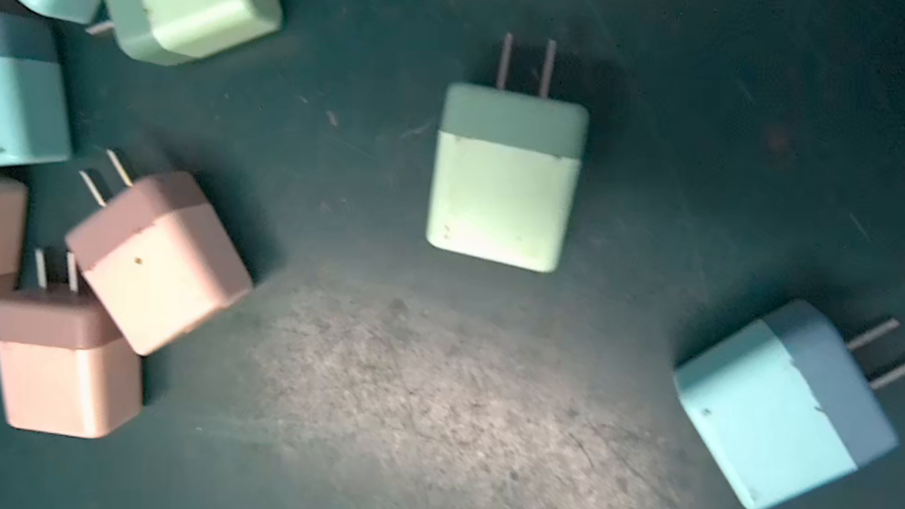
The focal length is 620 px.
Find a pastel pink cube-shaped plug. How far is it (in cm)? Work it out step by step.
Location: (155, 251)
Opposite edges: (86, 282), (210, 204)
Apparent size = √((210 - 86)² + (282 - 204)²) = 146 px
Real size ≈ 4.7 cm
Distance from the camera = focal length · real size / apparent size = 620 · 4.7 / 146 = 20.0 cm
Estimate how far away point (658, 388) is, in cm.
20.5
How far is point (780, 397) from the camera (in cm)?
17.2
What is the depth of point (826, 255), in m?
0.19
